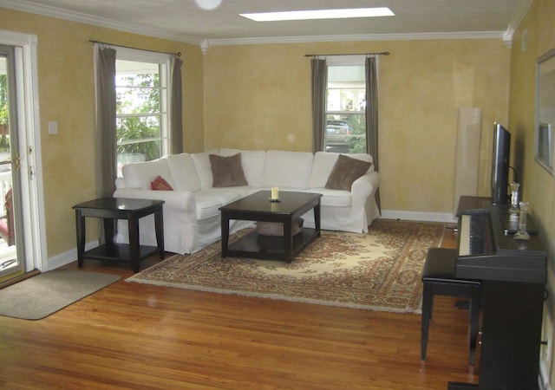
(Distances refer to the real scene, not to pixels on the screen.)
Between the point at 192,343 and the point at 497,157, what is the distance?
8.78 feet

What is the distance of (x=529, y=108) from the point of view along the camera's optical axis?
456 centimetres

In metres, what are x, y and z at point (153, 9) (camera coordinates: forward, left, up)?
(5.43, 1.14, 1.70)

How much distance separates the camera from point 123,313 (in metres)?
4.30

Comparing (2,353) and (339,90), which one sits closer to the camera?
(2,353)

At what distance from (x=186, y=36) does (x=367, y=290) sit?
4359 millimetres

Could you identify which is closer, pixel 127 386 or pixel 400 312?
pixel 127 386

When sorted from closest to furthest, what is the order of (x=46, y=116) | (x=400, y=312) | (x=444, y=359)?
1. (x=444, y=359)
2. (x=400, y=312)
3. (x=46, y=116)

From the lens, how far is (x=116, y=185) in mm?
6090

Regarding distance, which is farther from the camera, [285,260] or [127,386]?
[285,260]

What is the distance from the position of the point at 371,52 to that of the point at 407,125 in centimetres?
103

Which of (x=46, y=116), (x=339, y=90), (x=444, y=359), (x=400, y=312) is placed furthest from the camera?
(x=339, y=90)

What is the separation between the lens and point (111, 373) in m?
3.35

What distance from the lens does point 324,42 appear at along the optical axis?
7656 mm

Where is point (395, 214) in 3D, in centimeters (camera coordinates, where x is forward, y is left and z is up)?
(771, -153, -25)

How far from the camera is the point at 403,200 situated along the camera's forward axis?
7.68 metres

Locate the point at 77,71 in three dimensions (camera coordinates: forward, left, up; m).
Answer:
(5.66, 1.91, 1.18)

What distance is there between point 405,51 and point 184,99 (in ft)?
9.47

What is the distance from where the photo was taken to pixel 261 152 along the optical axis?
305 inches

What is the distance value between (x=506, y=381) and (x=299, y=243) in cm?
317

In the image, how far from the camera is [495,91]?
7152 millimetres

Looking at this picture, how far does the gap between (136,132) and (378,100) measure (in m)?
3.05

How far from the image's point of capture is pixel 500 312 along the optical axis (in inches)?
115
